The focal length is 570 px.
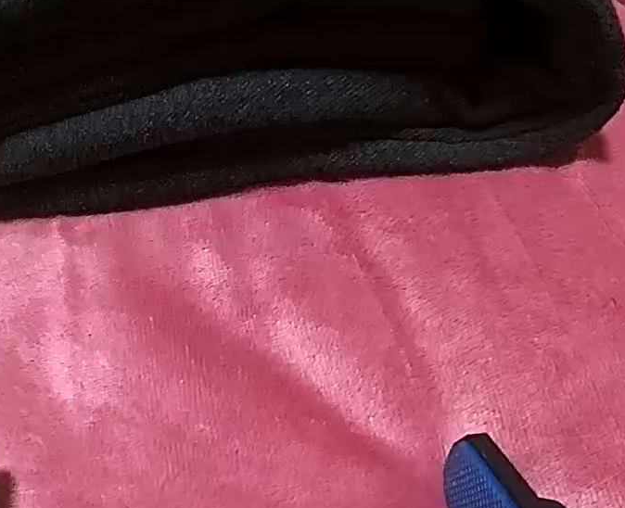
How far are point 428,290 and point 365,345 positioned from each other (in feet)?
0.067

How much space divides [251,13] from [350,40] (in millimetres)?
25

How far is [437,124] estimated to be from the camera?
0.151m

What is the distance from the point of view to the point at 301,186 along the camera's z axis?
163 mm

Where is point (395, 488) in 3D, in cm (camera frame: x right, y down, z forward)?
(1.7, 4.4, 10.2)

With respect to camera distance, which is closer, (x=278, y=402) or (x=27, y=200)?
(x=278, y=402)

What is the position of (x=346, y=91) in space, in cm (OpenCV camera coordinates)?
(0.9, -4.1, 14.3)

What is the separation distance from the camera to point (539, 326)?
12.0 cm

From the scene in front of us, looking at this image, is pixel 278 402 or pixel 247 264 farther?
pixel 247 264

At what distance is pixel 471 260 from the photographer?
0.444 ft

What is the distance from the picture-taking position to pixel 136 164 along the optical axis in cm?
16.0

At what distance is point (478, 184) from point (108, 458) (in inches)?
4.57

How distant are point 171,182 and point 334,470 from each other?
9.8cm

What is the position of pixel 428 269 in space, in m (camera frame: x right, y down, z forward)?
(0.028, 0.004, 0.136)

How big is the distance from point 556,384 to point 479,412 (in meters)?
0.018

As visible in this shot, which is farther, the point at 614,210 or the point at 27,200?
the point at 27,200

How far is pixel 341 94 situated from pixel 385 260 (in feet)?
0.142

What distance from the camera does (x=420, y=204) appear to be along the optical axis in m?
0.151

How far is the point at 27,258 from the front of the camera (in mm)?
165

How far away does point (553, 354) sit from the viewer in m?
0.114

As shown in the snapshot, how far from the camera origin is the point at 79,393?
0.418 ft
